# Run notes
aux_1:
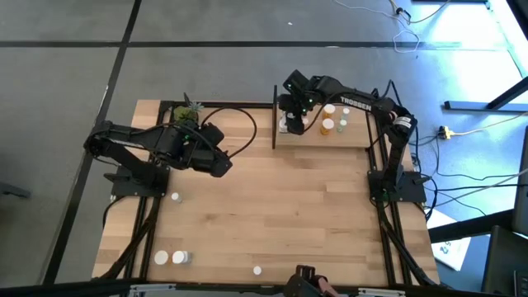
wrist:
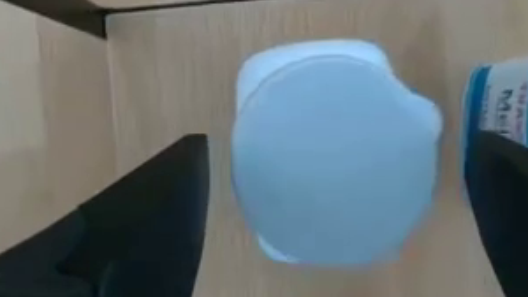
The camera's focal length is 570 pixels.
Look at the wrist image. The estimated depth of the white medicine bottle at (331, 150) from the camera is eleven centimetres.
